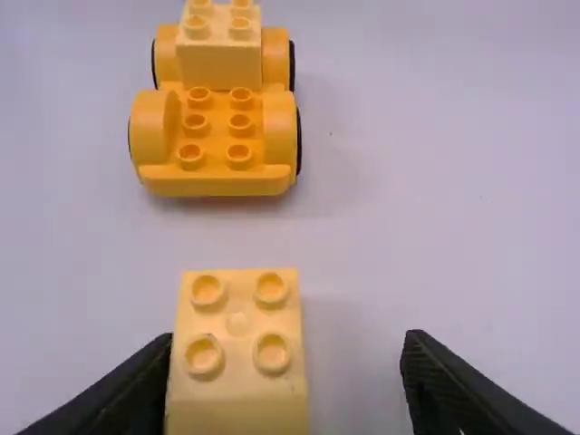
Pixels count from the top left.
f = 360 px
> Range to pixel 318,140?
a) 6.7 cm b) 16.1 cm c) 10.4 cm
b)
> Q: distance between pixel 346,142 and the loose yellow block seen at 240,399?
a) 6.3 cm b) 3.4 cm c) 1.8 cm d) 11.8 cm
d)
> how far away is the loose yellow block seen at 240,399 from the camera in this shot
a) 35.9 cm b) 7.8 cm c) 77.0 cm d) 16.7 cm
b)
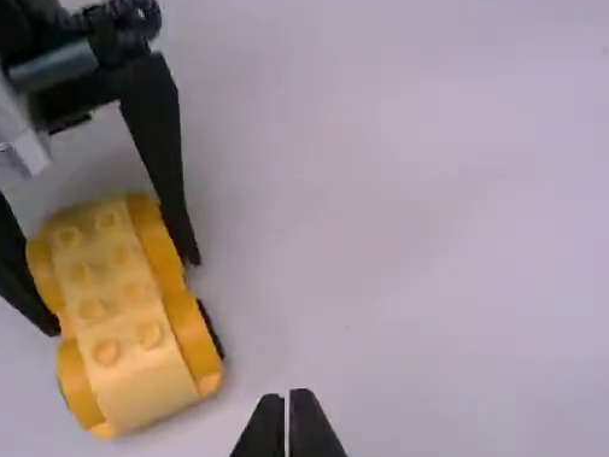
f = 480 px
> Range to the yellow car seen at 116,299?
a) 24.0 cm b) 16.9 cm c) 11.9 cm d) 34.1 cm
b)
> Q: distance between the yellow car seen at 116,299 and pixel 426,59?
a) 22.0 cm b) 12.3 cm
a)
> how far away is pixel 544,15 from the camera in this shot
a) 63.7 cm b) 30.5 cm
b)
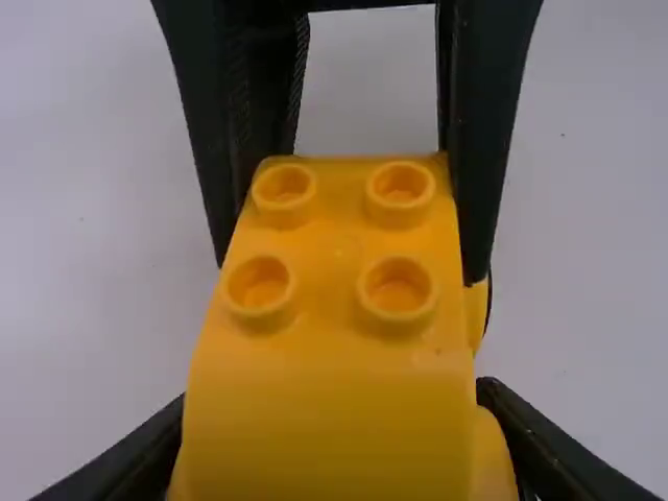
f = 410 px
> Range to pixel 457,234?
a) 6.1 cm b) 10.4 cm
a)
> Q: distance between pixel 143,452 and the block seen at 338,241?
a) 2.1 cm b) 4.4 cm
b)
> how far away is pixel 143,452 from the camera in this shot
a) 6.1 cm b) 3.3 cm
a)
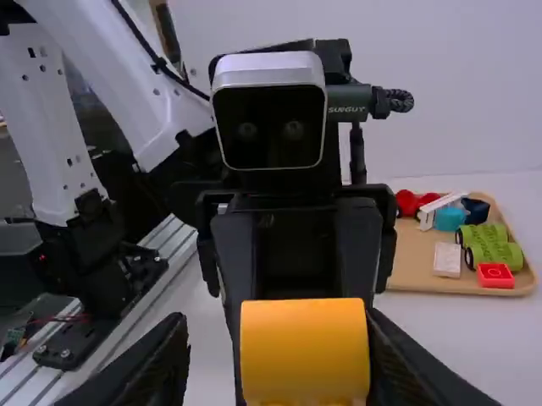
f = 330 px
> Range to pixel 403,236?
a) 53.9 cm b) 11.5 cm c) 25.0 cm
a)
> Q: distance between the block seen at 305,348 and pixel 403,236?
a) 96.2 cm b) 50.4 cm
b)
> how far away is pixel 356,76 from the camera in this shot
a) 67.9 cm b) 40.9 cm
a)
